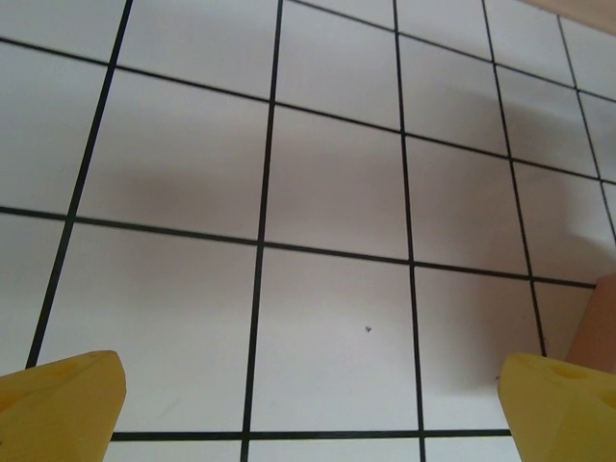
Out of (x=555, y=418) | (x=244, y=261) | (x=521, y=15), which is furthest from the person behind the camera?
(x=521, y=15)

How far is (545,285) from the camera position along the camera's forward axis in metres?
0.28

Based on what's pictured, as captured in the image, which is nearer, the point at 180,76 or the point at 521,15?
the point at 180,76

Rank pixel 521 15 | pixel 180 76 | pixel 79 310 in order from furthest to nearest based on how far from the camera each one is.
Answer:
pixel 521 15
pixel 180 76
pixel 79 310

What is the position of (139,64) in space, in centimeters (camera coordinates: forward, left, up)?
(23.5, 10.4, 10.5)

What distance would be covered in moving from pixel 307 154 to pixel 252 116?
0.04 metres

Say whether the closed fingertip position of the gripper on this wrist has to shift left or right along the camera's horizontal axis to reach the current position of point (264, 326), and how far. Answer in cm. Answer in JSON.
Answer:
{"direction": "left", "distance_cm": 2.4}

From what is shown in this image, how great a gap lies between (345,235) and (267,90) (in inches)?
4.40

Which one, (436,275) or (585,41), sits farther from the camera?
(585,41)

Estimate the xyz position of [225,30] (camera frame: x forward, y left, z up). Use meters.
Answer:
(0.264, 0.056, 0.142)

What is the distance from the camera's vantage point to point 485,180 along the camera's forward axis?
29.3cm

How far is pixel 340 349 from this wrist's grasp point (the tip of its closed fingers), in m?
0.13

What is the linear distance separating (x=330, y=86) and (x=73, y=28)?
0.17 meters

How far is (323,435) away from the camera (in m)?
0.20

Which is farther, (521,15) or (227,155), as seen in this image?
(521,15)

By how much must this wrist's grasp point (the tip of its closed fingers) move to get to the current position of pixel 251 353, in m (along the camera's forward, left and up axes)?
(0.106, 0.030, -0.029)

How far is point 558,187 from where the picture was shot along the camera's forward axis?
31.7 cm

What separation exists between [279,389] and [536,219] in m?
0.24

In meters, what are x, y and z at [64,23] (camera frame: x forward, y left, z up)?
(0.229, 0.146, 0.127)

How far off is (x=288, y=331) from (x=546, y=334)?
0.19 metres

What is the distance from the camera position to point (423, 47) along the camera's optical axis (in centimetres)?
32.2

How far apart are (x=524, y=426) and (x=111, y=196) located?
0.673 ft

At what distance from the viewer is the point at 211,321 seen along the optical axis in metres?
0.20

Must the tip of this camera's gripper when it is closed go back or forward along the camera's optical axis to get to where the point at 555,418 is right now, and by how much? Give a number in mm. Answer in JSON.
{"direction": "back", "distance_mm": 19}

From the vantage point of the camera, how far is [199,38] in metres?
0.26

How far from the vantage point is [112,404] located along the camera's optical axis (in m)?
0.09

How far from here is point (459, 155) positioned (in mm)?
293
